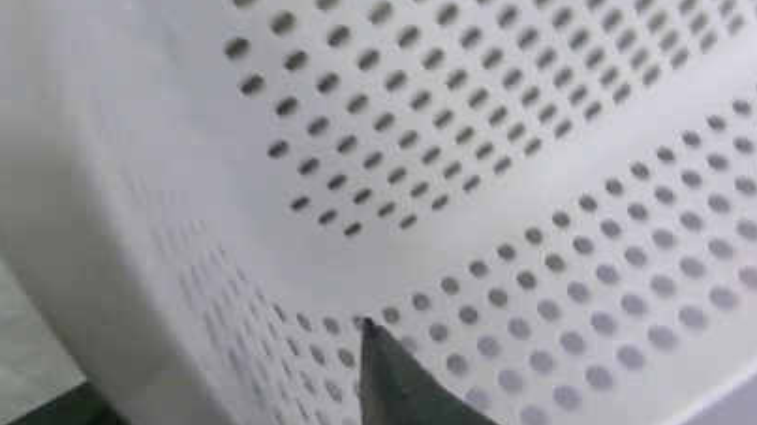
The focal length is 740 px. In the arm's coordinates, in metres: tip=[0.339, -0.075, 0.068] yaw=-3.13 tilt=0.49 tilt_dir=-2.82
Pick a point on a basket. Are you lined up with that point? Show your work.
Basket: pixel (432, 81)
Where the gripper would land: (215, 248)
Offset right in the image ≈ 0.066 m
Offset up in the image ≈ 0.018 m
Image right, in the arm's axes = (cos(yaw), sin(yaw)) = (cos(-3.13), sin(-3.13)) = (-1.000, -0.012)
Image up, in the arm's axes = (-sin(yaw), cos(yaw)) = (0.012, -1.000)
Move = offset right × image right + offset up × image up = 0.066 × (-1.000, -0.012) + 0.018 × (0.012, -1.000) = (-0.066, -0.019) m
New position = tip + move = (0.339, -0.075) + (-0.066, -0.019) = (0.273, -0.094) m
Length of the move = √((-0.066)² + (-0.019)²) = 0.069 m
Lined up (within 0.02 m)? 0.069 ≥ 0.02, so no
